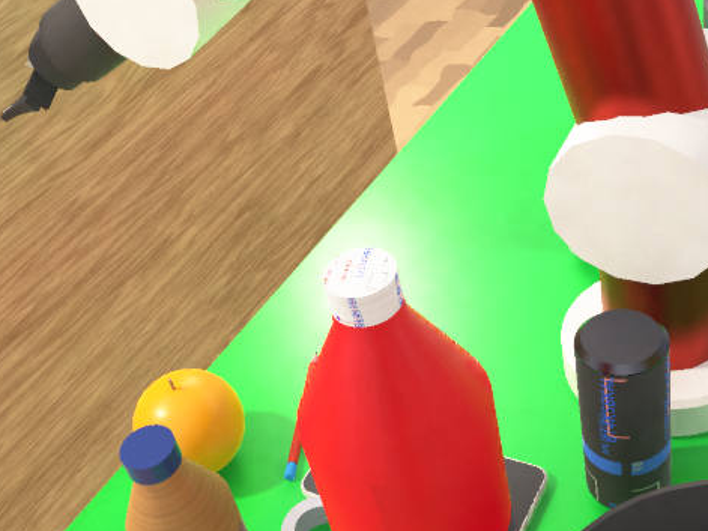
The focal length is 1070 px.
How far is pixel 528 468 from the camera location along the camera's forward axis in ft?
2.336

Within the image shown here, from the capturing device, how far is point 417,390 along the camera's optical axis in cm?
43.5

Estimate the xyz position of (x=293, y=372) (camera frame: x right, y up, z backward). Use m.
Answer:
(-0.047, -0.083, -0.836)

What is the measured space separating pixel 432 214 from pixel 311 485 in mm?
308

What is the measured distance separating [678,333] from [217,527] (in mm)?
322

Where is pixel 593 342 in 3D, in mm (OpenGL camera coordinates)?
(136, -44, -614)

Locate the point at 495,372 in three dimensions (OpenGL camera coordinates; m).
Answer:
(0.104, -0.079, -0.794)

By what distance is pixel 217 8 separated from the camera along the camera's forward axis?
738mm

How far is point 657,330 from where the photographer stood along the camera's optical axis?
612 millimetres

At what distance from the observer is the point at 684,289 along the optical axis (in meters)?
0.670

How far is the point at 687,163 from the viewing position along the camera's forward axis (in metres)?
0.579

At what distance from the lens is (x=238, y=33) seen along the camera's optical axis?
1.215 metres

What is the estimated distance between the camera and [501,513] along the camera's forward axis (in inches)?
19.36

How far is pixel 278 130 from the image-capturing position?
1.318m

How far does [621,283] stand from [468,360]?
25.4 centimetres
